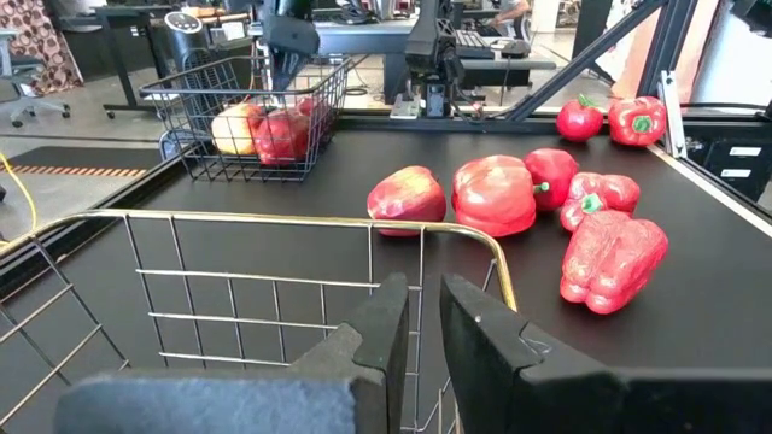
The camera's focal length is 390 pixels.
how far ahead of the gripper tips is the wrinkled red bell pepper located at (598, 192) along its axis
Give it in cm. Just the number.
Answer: 26.3
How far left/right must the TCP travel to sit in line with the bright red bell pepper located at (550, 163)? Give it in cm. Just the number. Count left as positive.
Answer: -15.1
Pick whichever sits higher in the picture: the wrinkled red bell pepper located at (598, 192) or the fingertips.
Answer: the wrinkled red bell pepper located at (598, 192)
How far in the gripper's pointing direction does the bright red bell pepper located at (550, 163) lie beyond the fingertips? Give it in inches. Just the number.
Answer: 11.5
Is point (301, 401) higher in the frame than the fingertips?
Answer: no
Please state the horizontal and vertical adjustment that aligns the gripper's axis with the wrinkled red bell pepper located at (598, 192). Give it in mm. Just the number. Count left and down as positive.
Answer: (-190, 46)
